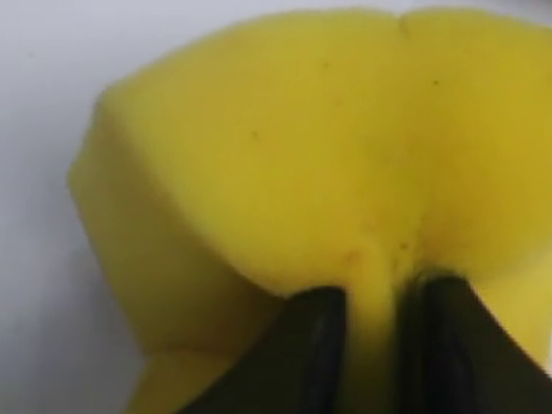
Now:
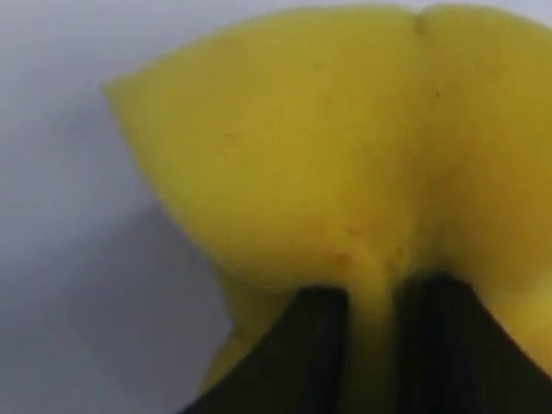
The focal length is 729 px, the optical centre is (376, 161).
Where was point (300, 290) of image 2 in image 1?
on the gripper
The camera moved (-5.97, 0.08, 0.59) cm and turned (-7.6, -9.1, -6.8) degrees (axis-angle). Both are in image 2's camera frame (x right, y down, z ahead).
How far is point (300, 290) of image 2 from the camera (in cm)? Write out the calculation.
Match in image 1: it moves with the camera, so can't triangulate
Depth by eye ~ 11.1 cm
